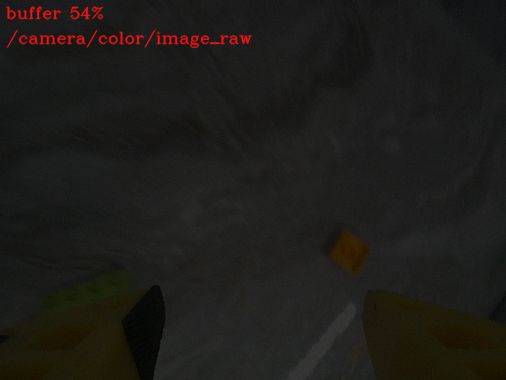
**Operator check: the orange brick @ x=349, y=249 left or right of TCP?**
Pretty sure it's right.

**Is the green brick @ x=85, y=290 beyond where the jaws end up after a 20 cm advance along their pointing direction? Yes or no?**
no

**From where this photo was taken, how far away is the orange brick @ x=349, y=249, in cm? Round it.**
About 30 cm.

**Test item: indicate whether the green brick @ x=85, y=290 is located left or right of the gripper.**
Left!

